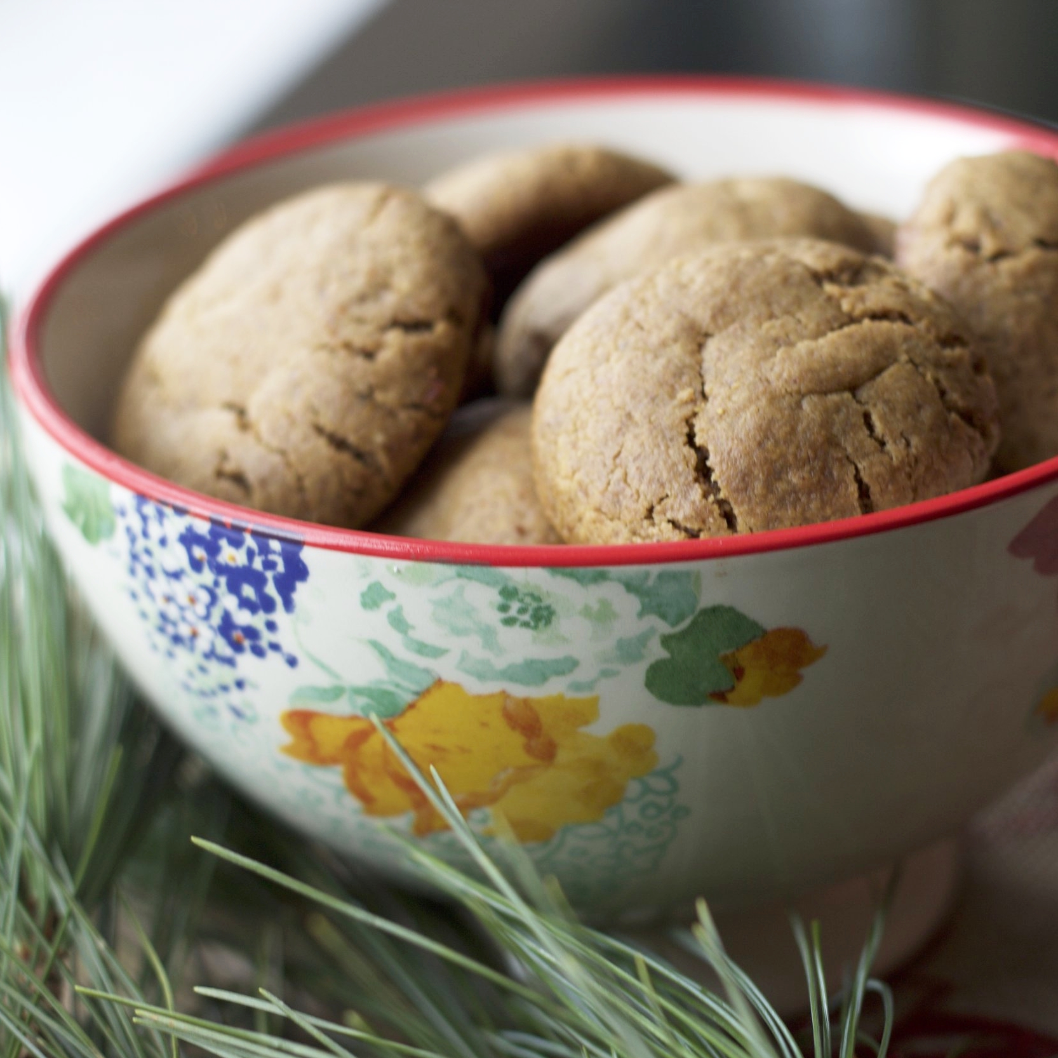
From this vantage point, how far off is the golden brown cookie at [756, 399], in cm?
It's about 25.3 centimeters away.

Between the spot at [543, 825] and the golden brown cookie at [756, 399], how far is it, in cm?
Around 6.7 centimeters.

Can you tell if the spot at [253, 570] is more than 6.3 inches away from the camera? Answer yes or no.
yes

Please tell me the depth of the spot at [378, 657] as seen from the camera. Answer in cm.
That's 24.5 centimeters.

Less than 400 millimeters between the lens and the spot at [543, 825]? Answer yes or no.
yes

